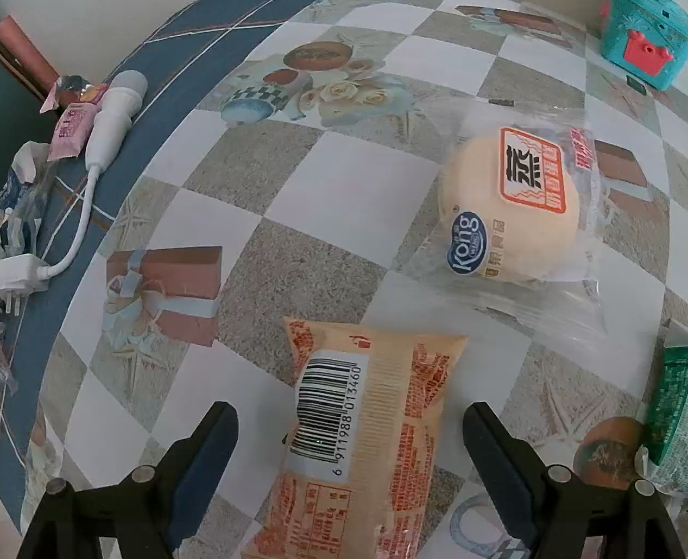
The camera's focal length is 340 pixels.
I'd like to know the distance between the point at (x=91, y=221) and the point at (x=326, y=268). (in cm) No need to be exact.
19 cm
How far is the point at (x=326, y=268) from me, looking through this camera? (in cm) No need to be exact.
14 cm
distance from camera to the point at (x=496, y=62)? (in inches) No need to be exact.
7 in
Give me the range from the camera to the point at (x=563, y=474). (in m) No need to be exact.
0.06 m
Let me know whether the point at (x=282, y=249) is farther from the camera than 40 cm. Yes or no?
no
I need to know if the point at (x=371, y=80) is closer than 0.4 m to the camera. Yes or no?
yes
